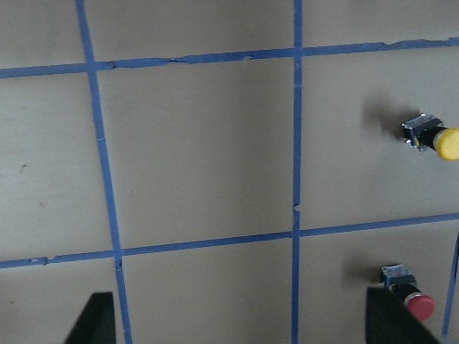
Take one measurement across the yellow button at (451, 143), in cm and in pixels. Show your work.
Actual span ≈ 3.5 cm
Edges: (451, 128), (451, 159)
Apparent span = 159 − 128 = 31 px
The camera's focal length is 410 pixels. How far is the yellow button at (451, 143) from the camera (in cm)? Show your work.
Distance = focal length × actual span ÷ apparent span = 410 × 3.5 ÷ 31 = 46.3 cm
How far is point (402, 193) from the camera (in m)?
0.56
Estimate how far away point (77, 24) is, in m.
0.45
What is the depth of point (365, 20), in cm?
48.2
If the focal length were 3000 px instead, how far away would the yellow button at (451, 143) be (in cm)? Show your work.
Distance = focal length × actual span ÷ apparent span = 3000 × 3.5 ÷ 31 = 338.7 cm
